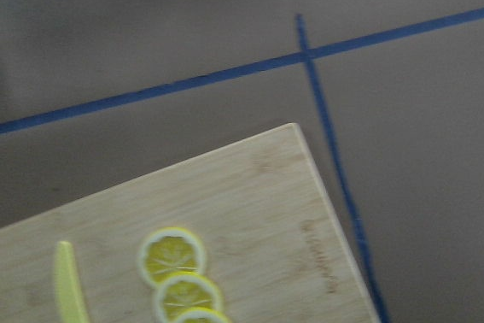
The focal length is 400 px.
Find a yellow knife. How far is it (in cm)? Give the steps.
Pixel: (71, 305)
Endpoints: (55, 286), (78, 281)
Apparent span = sqrt((78 - 55)^2 + (286 - 281)^2) = 24 px
Actual span: about 2.2 cm
Distance from the camera = focal length * actual span / apparent span = 400 * 2.2 / 24 = 36.7 cm
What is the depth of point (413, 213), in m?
0.369
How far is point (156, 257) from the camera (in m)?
0.351
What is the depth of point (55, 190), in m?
0.367
